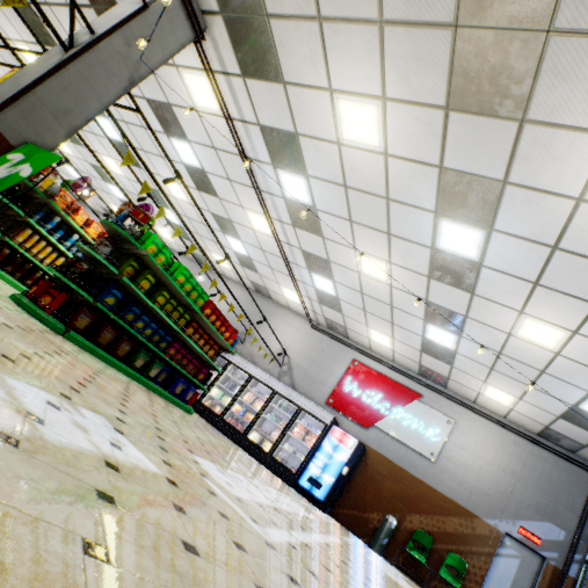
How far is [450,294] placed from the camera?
7.52 metres

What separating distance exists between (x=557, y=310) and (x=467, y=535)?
6.68 metres

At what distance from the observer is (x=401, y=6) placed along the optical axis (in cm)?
419

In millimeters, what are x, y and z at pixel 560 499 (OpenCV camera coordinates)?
(6876, 5300, 9047)

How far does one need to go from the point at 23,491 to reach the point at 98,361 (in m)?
5.65

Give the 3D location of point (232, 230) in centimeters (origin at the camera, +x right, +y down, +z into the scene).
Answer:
(-190, -196, 1181)

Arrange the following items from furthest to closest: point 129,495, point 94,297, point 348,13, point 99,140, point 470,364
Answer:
point 99,140
point 470,364
point 94,297
point 348,13
point 129,495

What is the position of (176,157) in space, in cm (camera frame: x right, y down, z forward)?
(-312, -363, 1027)

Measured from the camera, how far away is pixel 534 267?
5.72 m

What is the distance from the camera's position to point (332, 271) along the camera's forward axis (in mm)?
9914

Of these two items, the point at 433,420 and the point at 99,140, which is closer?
the point at 433,420

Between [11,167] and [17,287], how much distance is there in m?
5.38

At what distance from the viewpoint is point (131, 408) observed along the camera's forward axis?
4.09 metres

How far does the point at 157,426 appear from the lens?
164 inches

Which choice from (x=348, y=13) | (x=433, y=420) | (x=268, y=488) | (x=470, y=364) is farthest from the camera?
(x=433, y=420)

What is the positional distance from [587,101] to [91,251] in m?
6.91

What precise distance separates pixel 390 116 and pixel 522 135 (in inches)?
68.3

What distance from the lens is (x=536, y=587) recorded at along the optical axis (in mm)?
8206

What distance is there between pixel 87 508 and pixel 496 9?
199 inches

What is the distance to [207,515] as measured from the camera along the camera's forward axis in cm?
226

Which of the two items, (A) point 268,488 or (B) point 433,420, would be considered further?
(B) point 433,420

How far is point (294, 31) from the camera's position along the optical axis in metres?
5.25

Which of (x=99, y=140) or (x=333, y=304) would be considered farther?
(x=99, y=140)
